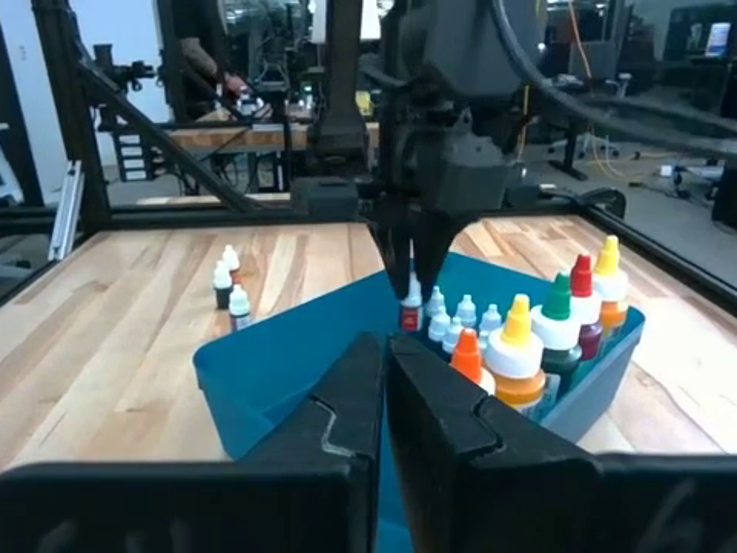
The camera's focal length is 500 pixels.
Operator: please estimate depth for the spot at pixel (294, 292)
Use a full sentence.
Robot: Along the camera's viewing axis, the spot at pixel (294, 292) is 53.5 cm out.
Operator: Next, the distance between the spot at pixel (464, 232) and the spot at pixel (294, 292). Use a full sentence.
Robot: The spot at pixel (464, 232) and the spot at pixel (294, 292) are 29.7 cm apart.
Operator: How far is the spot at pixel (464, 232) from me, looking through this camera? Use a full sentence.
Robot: The camera sees the spot at pixel (464, 232) at a depth of 72.1 cm.
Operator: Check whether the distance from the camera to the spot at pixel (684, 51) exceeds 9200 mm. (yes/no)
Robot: No
